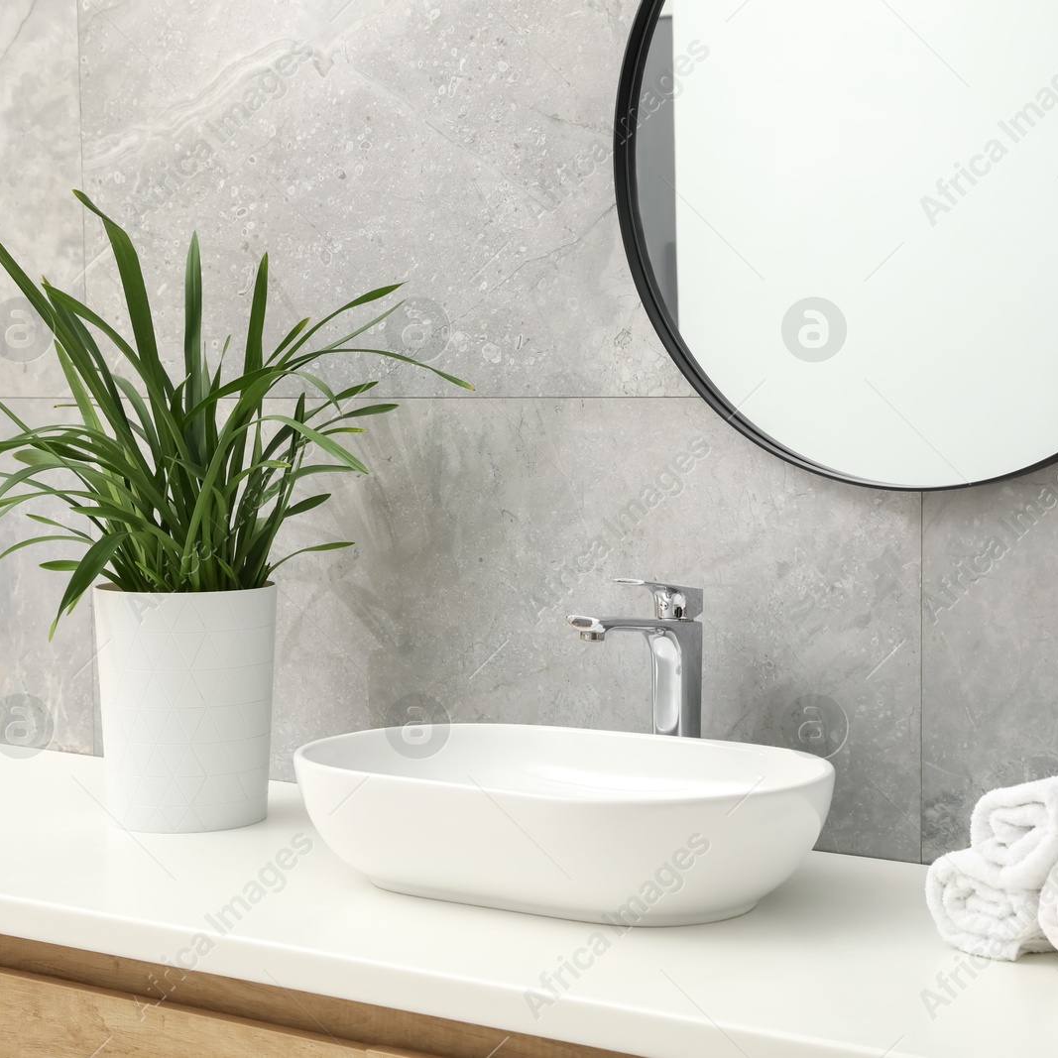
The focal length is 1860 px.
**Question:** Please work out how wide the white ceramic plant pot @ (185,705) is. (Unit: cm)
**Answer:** 18.5 cm

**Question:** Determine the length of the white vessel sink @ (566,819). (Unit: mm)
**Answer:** 475 mm

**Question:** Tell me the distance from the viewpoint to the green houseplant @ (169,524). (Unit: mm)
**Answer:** 2044 mm

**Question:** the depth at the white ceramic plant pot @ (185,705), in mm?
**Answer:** 2038 mm

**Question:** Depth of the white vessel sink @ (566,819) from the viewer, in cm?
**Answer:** 166.0 cm

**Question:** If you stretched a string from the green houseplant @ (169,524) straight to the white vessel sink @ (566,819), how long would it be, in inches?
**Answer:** 25.5 in

